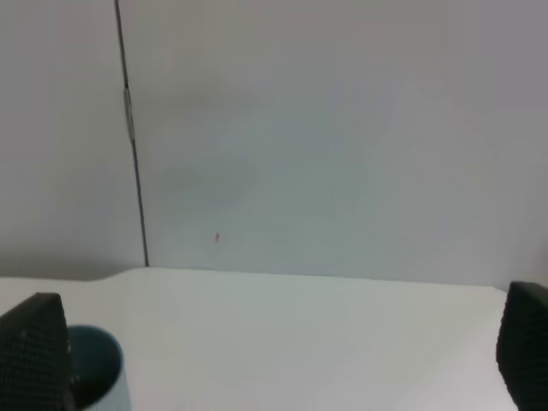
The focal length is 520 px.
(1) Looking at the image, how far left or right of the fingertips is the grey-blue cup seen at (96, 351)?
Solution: My estimate is 12.1 centimeters to the left.
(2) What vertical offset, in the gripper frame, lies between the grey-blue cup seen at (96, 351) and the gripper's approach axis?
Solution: Estimate: 16.0 centimeters down.
